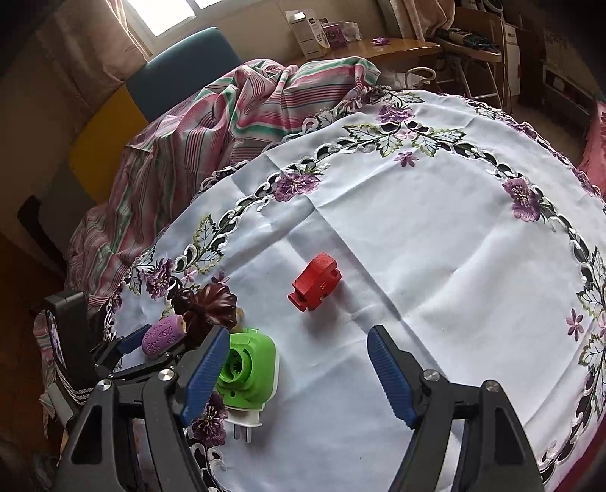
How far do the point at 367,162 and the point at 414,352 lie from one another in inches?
8.90

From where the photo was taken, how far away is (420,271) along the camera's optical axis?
0.179m

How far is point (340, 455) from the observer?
129 millimetres

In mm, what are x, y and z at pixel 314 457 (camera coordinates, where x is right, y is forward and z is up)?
(13, 134, -150)

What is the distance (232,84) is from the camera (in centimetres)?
41.3

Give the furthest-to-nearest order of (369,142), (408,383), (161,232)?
(161,232)
(369,142)
(408,383)

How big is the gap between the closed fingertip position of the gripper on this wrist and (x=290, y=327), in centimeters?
7.6

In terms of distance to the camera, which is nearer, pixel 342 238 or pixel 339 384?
pixel 339 384

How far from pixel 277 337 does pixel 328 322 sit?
0.048 meters

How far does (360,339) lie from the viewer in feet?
0.571

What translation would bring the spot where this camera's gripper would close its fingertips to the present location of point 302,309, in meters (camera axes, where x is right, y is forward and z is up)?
(0.003, 0.059, -0.001)

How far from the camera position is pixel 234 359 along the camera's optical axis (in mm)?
173

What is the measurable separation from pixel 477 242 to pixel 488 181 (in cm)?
9.2

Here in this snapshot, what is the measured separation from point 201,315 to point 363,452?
18.0 centimetres

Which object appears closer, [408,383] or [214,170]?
[408,383]

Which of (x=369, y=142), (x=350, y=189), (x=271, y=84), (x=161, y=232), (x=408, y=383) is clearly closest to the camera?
(x=408, y=383)

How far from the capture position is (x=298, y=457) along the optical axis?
0.138 metres

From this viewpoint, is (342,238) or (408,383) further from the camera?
(342,238)

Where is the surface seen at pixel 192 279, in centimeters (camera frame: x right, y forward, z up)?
(-13.6, 27.9, -1.9)

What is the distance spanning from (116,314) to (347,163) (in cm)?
44.4

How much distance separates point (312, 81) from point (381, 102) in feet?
0.420

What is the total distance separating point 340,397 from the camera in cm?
15.5

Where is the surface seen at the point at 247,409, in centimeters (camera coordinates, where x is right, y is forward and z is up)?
(-3.8, 14.9, -11.0)

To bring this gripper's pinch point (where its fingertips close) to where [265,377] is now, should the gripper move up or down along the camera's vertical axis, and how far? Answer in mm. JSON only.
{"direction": "down", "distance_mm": 48}

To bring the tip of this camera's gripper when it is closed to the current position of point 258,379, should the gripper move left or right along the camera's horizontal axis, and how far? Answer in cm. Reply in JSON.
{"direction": "left", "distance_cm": 3.0}

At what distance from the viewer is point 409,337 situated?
0.158 meters

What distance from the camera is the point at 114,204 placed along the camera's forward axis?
50.2 cm
